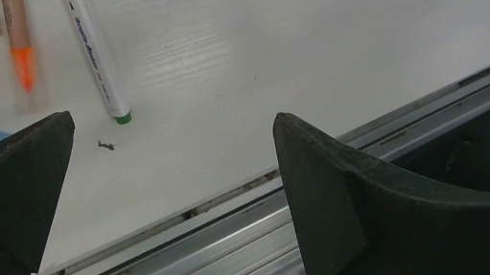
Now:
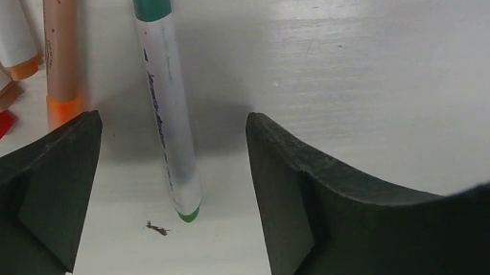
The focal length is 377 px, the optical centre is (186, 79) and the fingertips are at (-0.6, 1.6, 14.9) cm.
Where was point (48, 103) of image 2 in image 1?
[11, 52]
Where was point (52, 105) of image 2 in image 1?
[15, 52]
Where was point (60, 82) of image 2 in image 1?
[18, 33]
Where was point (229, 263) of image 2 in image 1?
[163, 156]
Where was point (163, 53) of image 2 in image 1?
[82, 1]
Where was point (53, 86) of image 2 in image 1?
[13, 37]
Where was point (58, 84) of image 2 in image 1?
[16, 35]
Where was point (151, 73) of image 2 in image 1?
[77, 17]
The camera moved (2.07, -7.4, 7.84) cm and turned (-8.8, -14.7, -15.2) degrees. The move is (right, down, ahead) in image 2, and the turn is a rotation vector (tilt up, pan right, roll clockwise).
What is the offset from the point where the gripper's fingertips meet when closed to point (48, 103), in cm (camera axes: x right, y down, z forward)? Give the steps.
Match in image 1: (11, 52)
Lens distortion: small
Without the rotation = (11, 52) rotated by (8.8, 14.7, 15.2) degrees = (134, -34)
Parallax in y = -34 - 103 = -137 px
Pixels from centre = -34 - 79 = -113 px
Depth = (focal length × move down - pixels from centre × move ahead) / parallax = (377 × (-7.4) - (-113) × 7.84) / (-137) = (-2789.8 - (-885.92)) / (-137) = -1903.88 / (-137) = 13.9 cm
Right of the camera = (x - centre x) × depth / focal length = (48 - 186) × 13.9 / 377 = -5.1 cm
Down from the camera = (y - centre y) × depth / focal length = (103 - 79) × 13.9 / 377 = 0.9 cm
From the fingertips = (right, down, depth) - fingertips = (-5.1, 0.9, 13.9) - (-0.6, 1.6, 14.9) = (-4.5, -0.7, -1.0) cm
If I closed now, would that point be between the fingertips? maybe
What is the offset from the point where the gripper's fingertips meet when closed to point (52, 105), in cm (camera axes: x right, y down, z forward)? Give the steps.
Match in image 1: (15, 52)
Lens distortion: small
Without the rotation = (15, 52) rotated by (8.8, 14.7, 15.2) degrees = (137, -33)
Parallax in y = -33 - 105 = -138 px
Pixels from centre = -33 - 79 = -112 px
Depth = (focal length × move down - pixels from centre × move ahead) / parallax = (377 × (-7.4) - (-112) × 7.84) / (-138) = (-2789.8 - (-878.08)) / (-138) = -1911.72 / (-138) = 13.9 cm
Right of the camera = (x - centre x) × depth / focal length = (52 - 186) × 13.9 / 377 = -4.9 cm
Down from the camera = (y - centre y) × depth / focal length = (105 - 79) × 13.9 / 377 = 1.0 cm
From the fingertips = (right, down, depth) - fingertips = (-4.9, 1.0, 13.9) - (-0.6, 1.6, 14.9) = (-4.3, -0.6, -1.0) cm
If I closed now, would that point be between the fingertips? maybe
